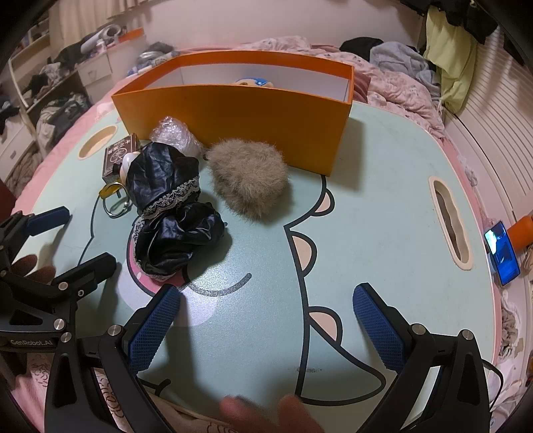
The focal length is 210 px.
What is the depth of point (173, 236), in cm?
10.4
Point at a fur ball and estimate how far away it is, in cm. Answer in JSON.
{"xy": [248, 182], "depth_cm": 11.8}
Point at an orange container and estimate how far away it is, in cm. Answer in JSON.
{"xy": [233, 123], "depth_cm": 14.2}
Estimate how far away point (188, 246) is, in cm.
11.1
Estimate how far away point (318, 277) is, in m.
0.118
